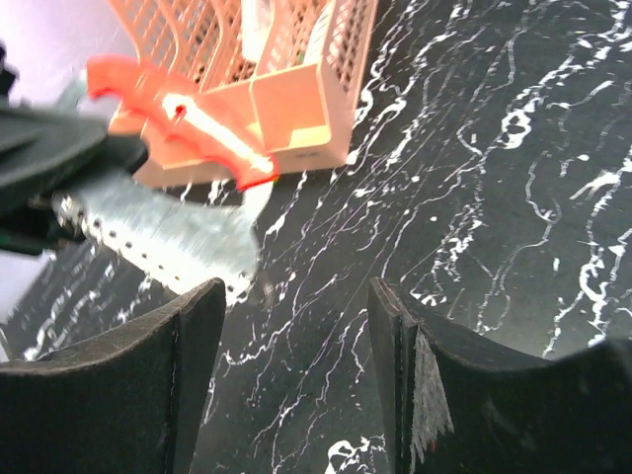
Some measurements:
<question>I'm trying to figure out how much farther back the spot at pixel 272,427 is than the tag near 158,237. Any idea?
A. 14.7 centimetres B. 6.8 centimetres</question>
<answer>A</answer>
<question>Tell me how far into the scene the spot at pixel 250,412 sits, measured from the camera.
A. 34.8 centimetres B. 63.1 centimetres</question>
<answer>A</answer>
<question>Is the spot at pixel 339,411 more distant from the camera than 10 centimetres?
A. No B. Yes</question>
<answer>B</answer>
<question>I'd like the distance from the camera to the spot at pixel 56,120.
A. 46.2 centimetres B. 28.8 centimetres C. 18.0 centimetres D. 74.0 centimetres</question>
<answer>C</answer>
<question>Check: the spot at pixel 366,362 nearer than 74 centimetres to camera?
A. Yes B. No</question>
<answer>A</answer>
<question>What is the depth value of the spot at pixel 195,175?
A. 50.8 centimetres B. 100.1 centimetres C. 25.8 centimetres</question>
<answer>A</answer>
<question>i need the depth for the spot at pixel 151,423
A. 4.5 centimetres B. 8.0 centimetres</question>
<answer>B</answer>
